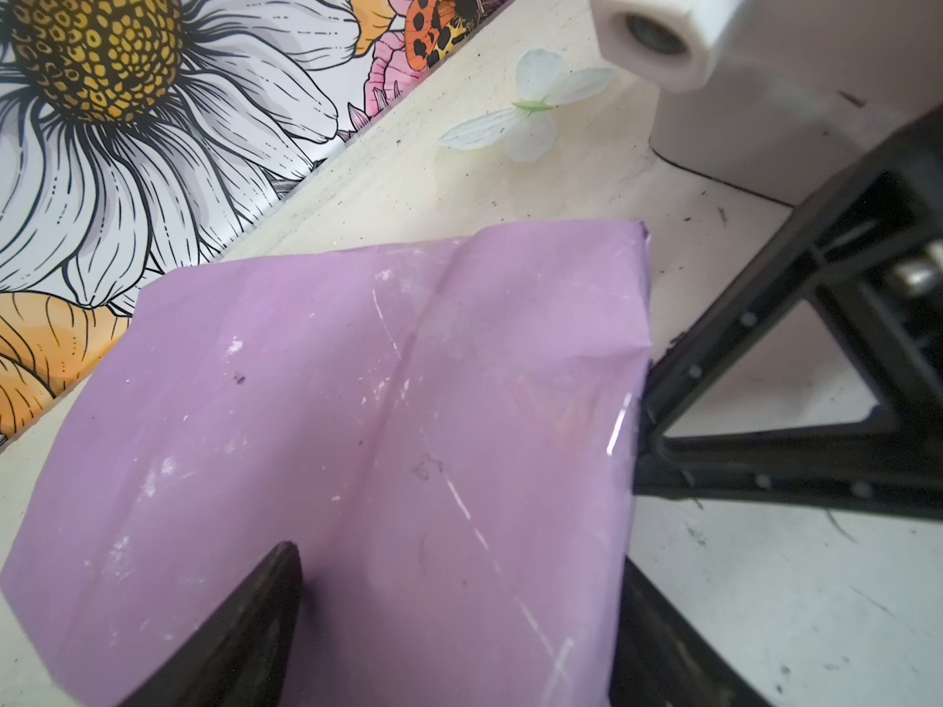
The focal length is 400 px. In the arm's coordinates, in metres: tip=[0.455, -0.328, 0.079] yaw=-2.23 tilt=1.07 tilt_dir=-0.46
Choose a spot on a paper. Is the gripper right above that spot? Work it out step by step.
Paper: pixel (362, 392)
Where the gripper would land: (444, 570)
Gap right in the image ~ -0.020 m
Gap up in the image ~ 0.042 m
Image right, in the arm's axes = (cos(yaw), sin(yaw)) = (cos(-2.23), sin(-2.23)) = (-0.612, -0.790)
Image up, in the arm's axes = (-sin(yaw), cos(yaw)) = (0.790, -0.612)
Move = gap right * image right + gap up * image up = -0.020 * (-0.612, -0.790) + 0.042 * (0.790, -0.612) = (0.045, -0.010) m
Target = tip + move = (0.455, -0.328) + (0.045, -0.010) = (0.500, -0.338) m
Distance to move = sqrt(0.045**2 + (-0.010)**2) = 0.046 m
Lined up (within 0.02 m)? 0.046 >= 0.02, so no
